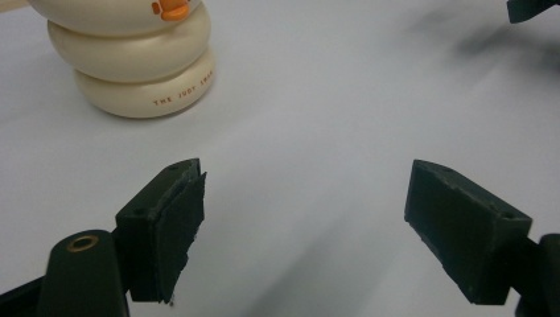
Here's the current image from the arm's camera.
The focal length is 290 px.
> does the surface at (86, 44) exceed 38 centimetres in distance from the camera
No
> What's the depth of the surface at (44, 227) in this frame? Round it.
In this image, the depth of the surface at (44, 227) is roughly 16 centimetres.
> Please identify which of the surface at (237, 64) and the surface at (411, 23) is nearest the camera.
Comparing the surface at (237, 64) and the surface at (411, 23), the smaller distance from the camera belongs to the surface at (237, 64).
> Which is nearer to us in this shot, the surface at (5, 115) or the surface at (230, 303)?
Between the surface at (5, 115) and the surface at (230, 303), the one more in the foreground is the surface at (230, 303).
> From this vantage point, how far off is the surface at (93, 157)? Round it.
Looking through the camera, the surface at (93, 157) is about 20 centimetres away.
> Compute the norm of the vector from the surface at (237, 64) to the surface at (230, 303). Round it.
The Euclidean distance from the surface at (237, 64) to the surface at (230, 303) measures 21 centimetres.
